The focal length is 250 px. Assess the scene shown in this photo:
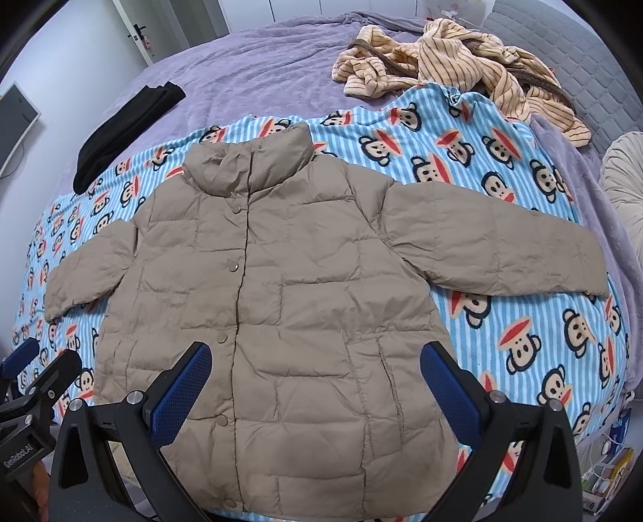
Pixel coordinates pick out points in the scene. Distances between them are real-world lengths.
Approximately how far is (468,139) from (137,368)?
671mm

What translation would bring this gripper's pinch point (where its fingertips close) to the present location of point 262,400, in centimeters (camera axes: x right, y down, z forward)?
(-6.1, 10.7, 12.0)

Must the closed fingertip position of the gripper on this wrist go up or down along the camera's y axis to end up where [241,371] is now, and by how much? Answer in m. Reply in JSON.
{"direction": "down", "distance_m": 0.077}

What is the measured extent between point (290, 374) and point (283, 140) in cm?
34.2

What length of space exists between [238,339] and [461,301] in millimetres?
299

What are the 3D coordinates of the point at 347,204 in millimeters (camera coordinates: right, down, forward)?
(47, -99, 343)

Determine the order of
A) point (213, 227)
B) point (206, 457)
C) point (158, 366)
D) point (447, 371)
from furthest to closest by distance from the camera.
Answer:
point (213, 227)
point (158, 366)
point (206, 457)
point (447, 371)

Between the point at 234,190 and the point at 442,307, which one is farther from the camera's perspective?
the point at 234,190

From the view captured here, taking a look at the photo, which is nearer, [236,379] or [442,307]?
[236,379]

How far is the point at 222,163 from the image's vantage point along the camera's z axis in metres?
0.36

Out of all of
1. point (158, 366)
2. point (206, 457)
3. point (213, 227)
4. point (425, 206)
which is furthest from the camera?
point (213, 227)

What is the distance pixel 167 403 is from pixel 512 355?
38.1 cm

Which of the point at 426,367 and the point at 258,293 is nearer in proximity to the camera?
the point at 426,367

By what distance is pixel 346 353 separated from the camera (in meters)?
0.27

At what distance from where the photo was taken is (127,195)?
1.436 ft

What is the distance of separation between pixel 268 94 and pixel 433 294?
614mm

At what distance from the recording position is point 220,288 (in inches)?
12.49

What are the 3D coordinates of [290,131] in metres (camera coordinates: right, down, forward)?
(-0.040, -0.235, 0.355)

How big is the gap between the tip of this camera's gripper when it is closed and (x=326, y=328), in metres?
0.16

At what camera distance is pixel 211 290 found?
31.7 cm

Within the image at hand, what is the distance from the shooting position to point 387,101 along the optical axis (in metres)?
0.44

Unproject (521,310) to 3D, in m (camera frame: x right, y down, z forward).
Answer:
(0.300, 0.053, 0.262)

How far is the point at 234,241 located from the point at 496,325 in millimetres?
398

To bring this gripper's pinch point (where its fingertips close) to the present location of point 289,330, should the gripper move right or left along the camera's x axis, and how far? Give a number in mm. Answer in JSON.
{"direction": "left", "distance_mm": 31}

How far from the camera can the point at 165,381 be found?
77mm

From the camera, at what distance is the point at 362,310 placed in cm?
28.2

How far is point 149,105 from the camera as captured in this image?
50.4cm
